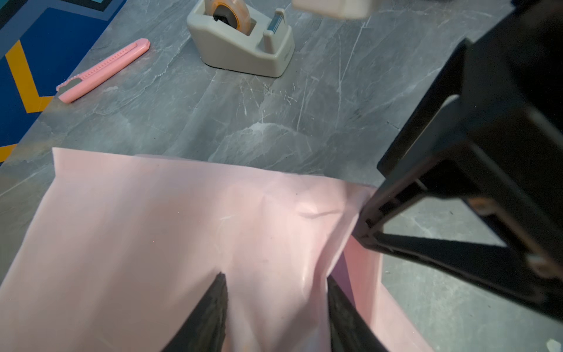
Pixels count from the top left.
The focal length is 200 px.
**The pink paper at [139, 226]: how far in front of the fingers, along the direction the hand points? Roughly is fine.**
3 centimeters

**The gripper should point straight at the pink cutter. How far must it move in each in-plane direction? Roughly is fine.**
left 25 centimeters and up 8 centimeters

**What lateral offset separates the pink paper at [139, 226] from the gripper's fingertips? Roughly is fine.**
left 8 centimeters

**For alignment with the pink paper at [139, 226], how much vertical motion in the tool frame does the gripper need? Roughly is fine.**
up 1 centimeter

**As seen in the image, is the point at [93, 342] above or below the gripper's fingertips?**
below

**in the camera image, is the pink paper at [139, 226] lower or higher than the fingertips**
higher

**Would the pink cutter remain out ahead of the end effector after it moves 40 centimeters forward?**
nope

